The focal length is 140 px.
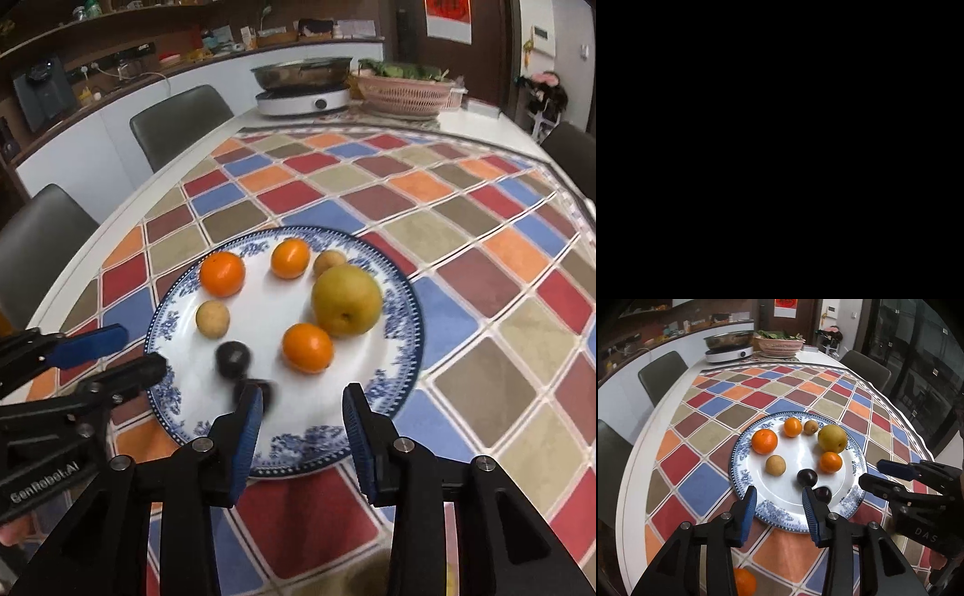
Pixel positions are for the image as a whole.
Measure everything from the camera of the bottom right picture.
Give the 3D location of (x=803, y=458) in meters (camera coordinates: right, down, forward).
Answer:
(0.037, 0.007, 0.218)

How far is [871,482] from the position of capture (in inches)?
4.48

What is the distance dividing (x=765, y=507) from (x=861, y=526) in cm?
11.7

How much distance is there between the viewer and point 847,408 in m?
0.328

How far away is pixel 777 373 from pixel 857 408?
0.939 ft

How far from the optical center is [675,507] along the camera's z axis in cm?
15.6

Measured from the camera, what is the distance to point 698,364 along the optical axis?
554 mm

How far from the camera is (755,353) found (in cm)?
63.1

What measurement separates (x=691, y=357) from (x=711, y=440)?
1.579 m

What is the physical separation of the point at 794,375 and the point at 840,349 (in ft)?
5.994

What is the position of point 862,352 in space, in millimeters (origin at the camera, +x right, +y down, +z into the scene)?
(1075, -1316, 1206)

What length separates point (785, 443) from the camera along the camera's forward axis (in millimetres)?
234

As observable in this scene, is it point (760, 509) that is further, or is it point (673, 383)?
point (673, 383)

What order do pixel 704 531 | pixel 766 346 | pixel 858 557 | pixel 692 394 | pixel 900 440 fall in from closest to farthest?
pixel 704 531
pixel 858 557
pixel 900 440
pixel 692 394
pixel 766 346

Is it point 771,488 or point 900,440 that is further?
point 900,440

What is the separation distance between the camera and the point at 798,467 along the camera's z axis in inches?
8.24

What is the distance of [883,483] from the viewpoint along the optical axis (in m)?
0.101
